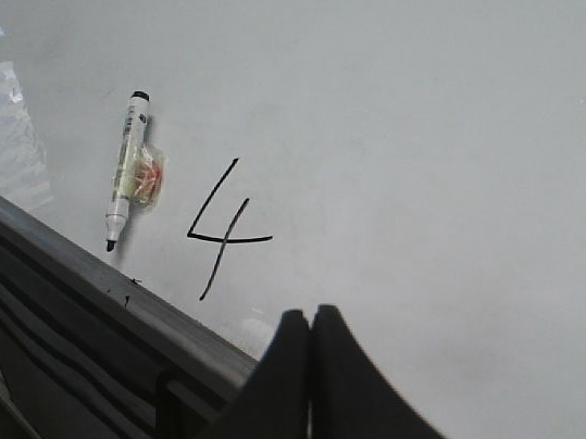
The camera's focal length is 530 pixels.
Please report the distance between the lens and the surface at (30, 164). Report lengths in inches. Around 20.0in
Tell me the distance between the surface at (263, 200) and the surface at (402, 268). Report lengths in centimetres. Around 11.1cm
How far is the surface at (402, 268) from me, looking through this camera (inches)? Around 11.7in
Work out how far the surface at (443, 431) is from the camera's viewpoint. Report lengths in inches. Around 10.3in
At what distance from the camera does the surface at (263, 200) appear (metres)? Around 0.361m
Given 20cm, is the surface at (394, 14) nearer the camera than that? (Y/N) N
